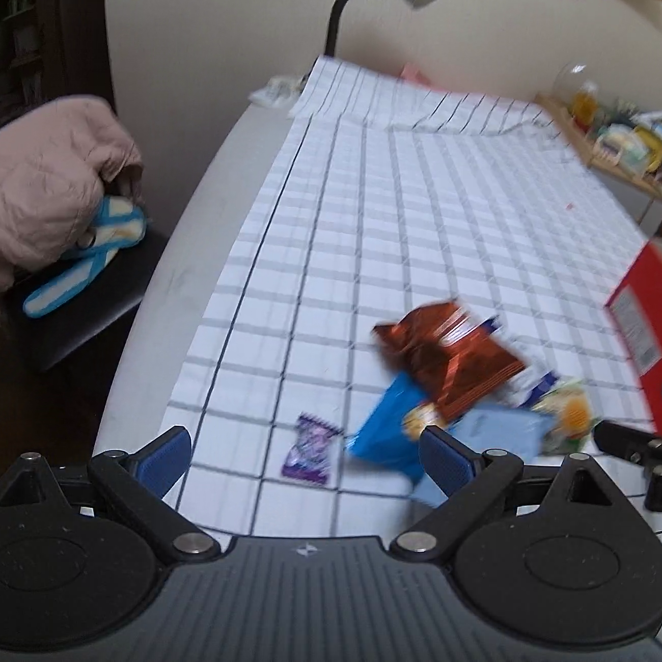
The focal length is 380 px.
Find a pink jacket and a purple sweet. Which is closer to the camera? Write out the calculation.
Pink jacket: pixel (35, 199), depth ~ 59.0 cm
Purple sweet: pixel (309, 448), depth ~ 23.4 cm
Comparison: 23.4 < 59.0
Closer to the camera: purple sweet
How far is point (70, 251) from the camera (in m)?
0.751
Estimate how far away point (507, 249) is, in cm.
40.0
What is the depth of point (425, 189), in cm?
46.8
